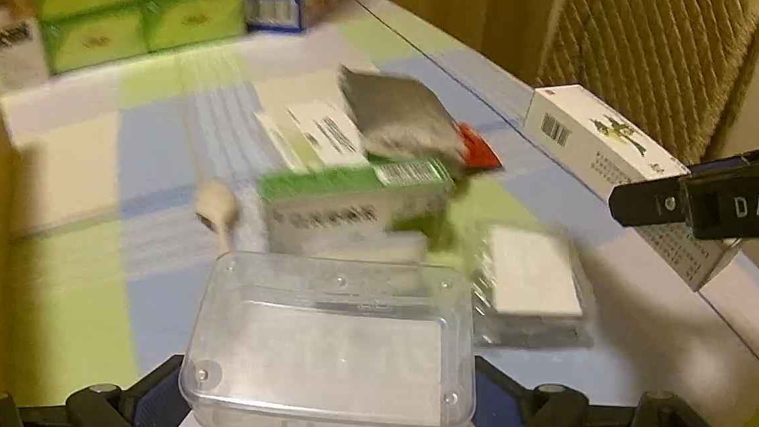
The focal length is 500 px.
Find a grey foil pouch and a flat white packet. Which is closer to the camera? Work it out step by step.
Grey foil pouch: at (398, 112), depth ~ 36.1 cm
Flat white packet: at (535, 278), depth ~ 25.8 cm
Comparison: 25.8 < 36.1
Answer: flat white packet
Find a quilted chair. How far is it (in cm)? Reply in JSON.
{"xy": [652, 38], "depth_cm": 68.7}
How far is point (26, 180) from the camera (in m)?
0.392
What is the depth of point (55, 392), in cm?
24.1
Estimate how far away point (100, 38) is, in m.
0.542
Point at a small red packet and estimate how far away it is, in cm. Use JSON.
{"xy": [482, 148], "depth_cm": 40.1}
